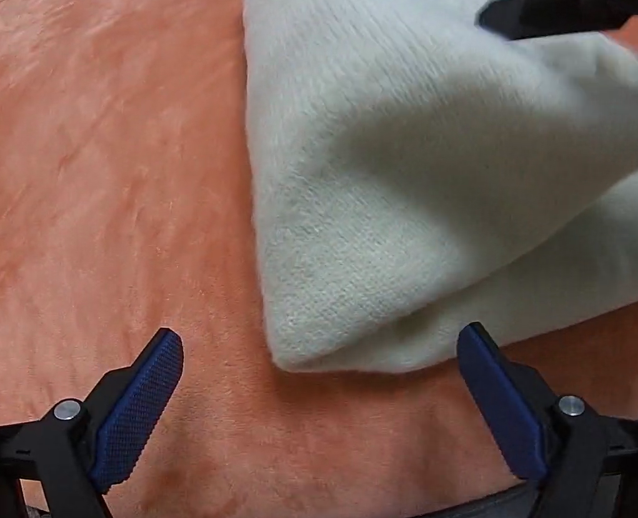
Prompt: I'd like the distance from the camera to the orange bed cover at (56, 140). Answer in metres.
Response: about 0.198 metres

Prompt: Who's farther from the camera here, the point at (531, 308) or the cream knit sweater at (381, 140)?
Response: the point at (531, 308)

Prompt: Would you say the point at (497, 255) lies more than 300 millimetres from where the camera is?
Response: no

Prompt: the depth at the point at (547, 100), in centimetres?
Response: about 8.9 centimetres

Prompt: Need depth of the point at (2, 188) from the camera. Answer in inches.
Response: about 7.1 inches

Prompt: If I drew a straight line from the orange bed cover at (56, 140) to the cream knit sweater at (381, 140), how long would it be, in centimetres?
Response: about 21.4 centimetres

